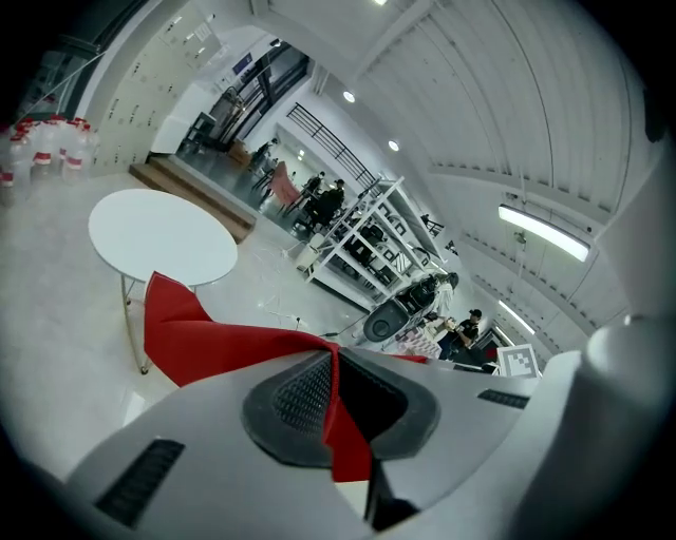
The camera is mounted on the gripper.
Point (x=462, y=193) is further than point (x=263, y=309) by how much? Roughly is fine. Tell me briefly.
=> Looks like 0.9 m.
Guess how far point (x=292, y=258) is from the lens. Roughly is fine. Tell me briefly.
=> 2.5 m, roughly.
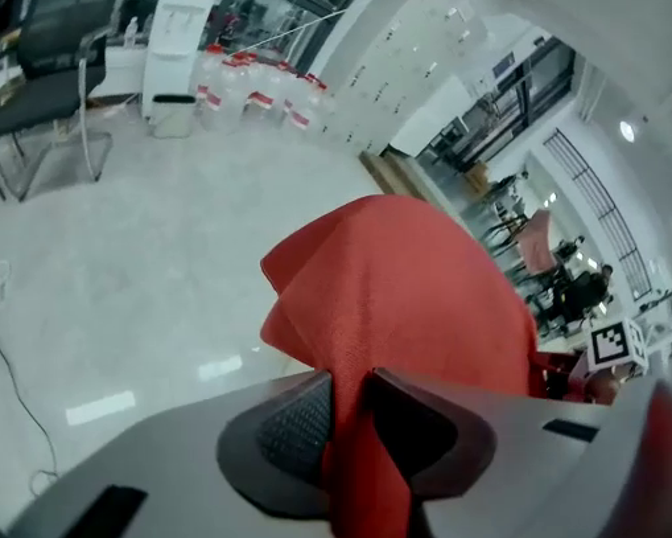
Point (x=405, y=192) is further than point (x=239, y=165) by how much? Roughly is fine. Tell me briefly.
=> Looks like 0.8 m.
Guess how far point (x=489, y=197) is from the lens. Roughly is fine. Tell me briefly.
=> 4.2 m, roughly.
